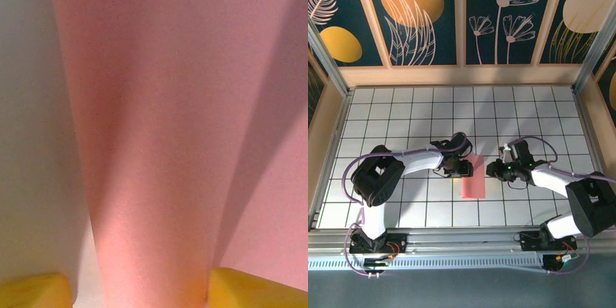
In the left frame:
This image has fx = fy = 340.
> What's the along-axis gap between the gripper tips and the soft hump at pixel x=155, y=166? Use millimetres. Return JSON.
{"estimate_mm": 6}
